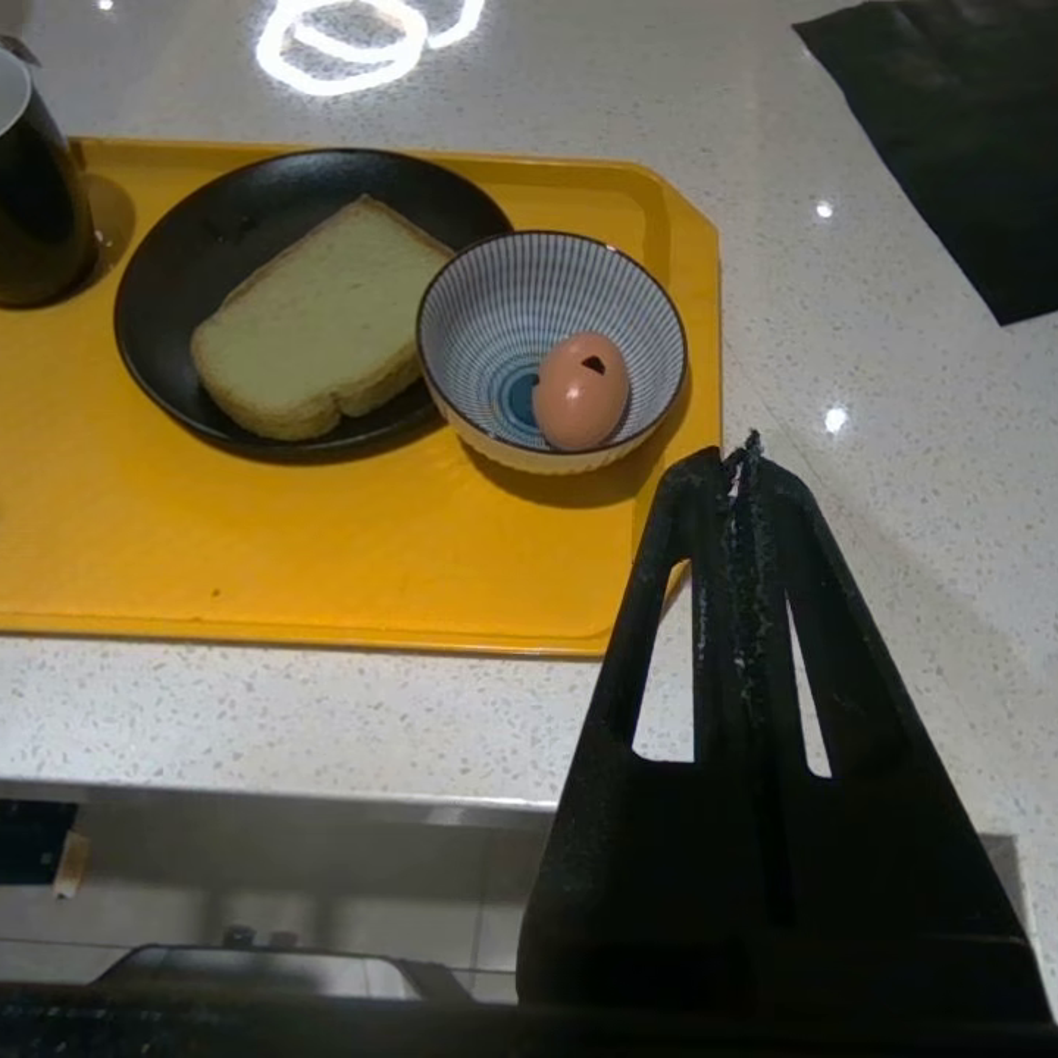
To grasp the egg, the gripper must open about 4.1 centimetres.
